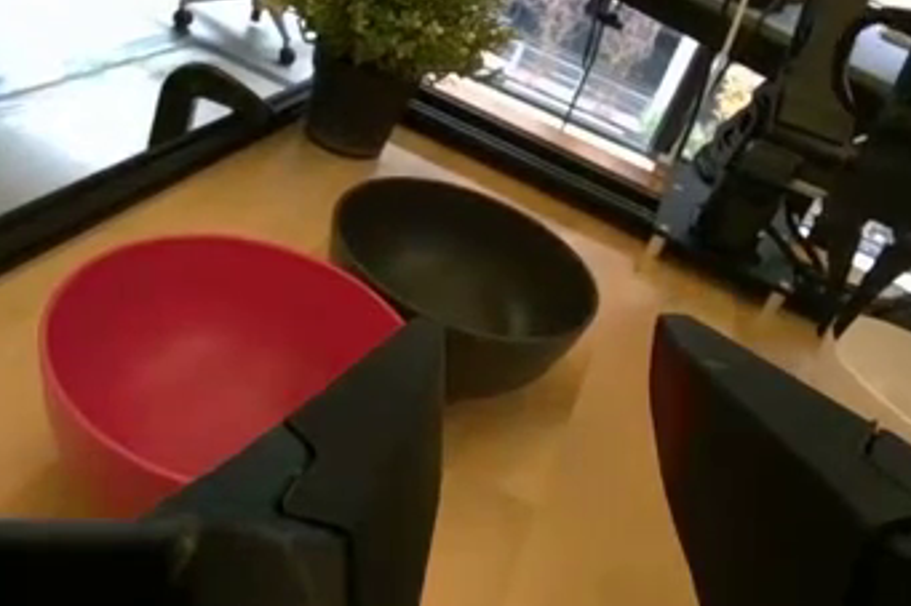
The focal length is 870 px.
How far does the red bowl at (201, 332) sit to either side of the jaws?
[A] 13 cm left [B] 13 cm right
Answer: [A]
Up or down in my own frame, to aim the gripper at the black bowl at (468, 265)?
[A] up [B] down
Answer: [B]
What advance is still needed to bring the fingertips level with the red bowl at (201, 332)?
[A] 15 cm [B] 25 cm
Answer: [B]
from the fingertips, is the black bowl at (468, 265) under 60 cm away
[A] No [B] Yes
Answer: [B]
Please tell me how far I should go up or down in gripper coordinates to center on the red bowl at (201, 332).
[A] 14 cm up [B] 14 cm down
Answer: [B]
